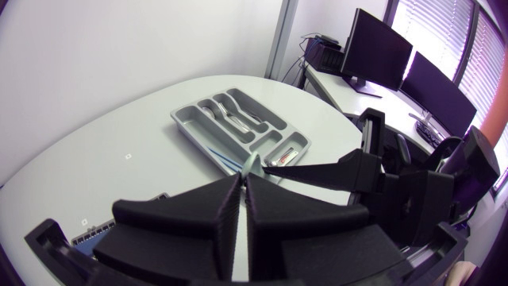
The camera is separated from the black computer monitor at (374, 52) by 35.1 inches.
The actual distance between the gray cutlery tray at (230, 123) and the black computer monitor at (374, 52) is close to 42.2 inches.
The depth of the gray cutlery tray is 22.3 inches.
